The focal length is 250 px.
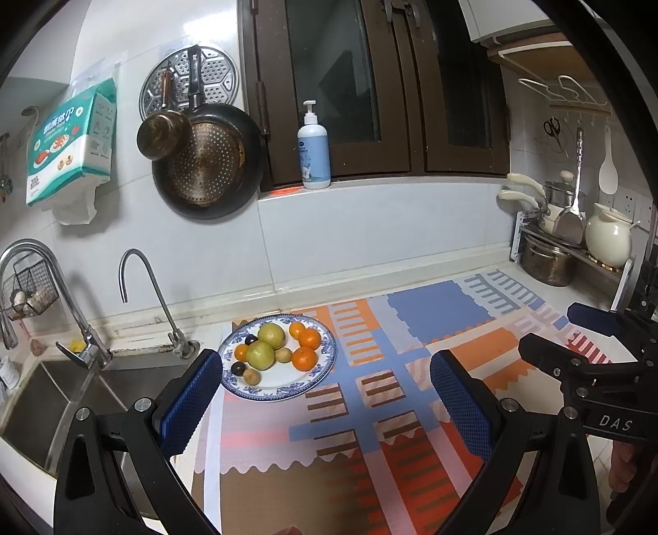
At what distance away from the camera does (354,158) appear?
524 millimetres

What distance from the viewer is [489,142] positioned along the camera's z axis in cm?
55.7

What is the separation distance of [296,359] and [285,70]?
0.575 m

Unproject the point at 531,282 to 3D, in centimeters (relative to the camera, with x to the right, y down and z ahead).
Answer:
(56.5, 0.9, 52.4)

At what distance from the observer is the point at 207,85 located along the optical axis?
0.331 metres

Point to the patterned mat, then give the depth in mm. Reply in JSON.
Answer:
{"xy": [415, 407], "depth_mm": 304}

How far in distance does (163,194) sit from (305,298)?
37.2cm

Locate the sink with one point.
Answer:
(45, 405)

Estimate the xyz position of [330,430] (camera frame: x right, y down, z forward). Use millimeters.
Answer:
(5, 199, 292)

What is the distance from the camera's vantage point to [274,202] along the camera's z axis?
47.0cm

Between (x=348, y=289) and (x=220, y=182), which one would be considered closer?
(x=220, y=182)

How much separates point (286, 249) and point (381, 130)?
353mm

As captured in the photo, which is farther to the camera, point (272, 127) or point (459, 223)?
point (459, 223)

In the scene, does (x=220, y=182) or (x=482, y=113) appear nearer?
(x=220, y=182)

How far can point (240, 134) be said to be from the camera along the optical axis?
14.09 inches

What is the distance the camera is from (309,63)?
410 mm

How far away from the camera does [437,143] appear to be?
0.533 metres

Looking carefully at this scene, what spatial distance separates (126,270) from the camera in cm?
45.1

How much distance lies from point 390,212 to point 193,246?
42.6 cm
